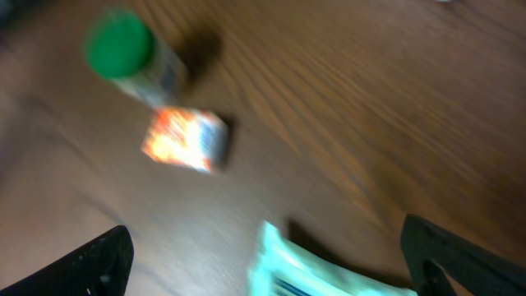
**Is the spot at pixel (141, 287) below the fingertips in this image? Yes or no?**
Yes

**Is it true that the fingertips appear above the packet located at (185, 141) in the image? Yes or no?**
No

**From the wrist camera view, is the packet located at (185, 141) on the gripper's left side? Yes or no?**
Yes

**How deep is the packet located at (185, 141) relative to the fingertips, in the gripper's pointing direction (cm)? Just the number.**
16.9

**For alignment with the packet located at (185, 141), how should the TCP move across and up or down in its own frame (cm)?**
7.5 left, 3.3 down

